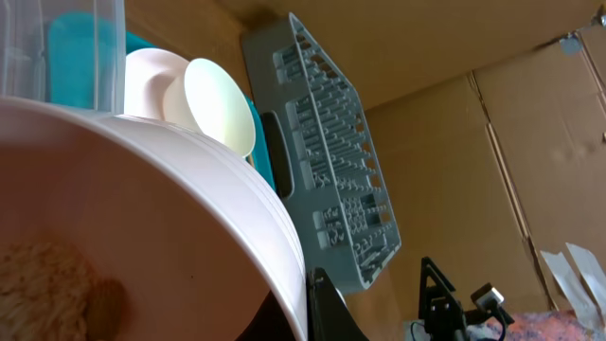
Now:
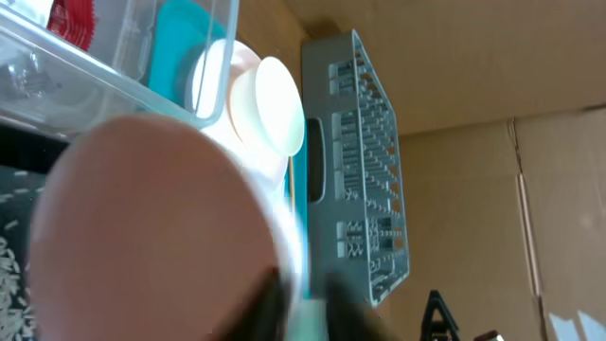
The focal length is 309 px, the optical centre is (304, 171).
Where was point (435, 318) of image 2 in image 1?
[429, 285]
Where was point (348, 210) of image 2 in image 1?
[323, 198]
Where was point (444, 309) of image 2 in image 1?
[437, 274]
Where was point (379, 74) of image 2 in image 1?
[329, 53]
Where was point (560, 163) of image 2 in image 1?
[523, 106]
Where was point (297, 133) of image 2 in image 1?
[247, 131]
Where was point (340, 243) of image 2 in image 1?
[320, 234]
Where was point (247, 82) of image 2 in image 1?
[177, 90]
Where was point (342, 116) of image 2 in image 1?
[297, 103]
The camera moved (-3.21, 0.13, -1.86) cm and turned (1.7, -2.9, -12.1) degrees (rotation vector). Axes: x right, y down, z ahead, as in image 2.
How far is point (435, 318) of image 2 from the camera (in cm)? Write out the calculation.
Same point in image 1: (429, 285)
Lens distortion: small
Without the rotation = (429, 285) rotated by (-1.7, 2.9, 12.1) degrees = (420, 324)
Shift in x = 420 - 435 = -15 px
Pixels from centre = 420 - 304 = 116 px
Depth = (focal length * move right - pixels from centre * move ahead) / shift = (309 * (-3.21) - 116 * (-1.86)) / (-15) = (-991.89 - (-215.76)) / (-15) = -776.13 / (-15) = 51.7 cm
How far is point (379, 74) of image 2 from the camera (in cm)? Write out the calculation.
Same point in image 1: (329, 53)
Lens distortion: small
Without the rotation = (329, 53) rotated by (-1.7, 2.9, 12.1) degrees = (368, 72)
Shift in x = 368 - 379 = -11 px
Pixels from centre = 368 - 304 = 64 px
Depth = (focal length * move right - pixels from centre * move ahead) / shift = (309 * (-3.21) - 64 * (-1.86)) / (-11) = (-991.89 - (-119.04)) / (-11) = -872.85 / (-11) = 79.4 cm
